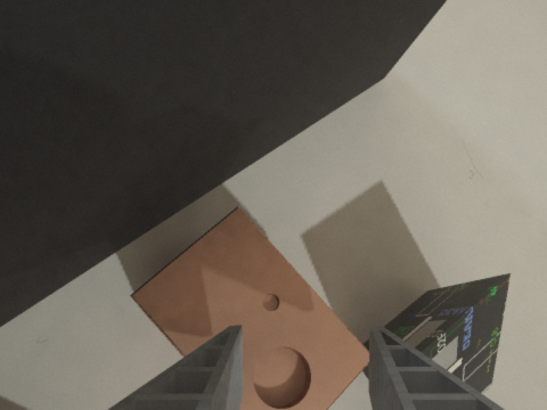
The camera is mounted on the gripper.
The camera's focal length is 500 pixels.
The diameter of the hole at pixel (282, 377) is 0.017 m.
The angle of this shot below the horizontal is 71°.
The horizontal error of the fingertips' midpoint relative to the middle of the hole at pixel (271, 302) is 0.016 m.
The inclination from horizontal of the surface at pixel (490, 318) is 51°.
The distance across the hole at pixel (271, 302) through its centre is 0.005 m.
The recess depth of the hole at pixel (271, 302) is 0.004 m.
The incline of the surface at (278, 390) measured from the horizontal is 0°.
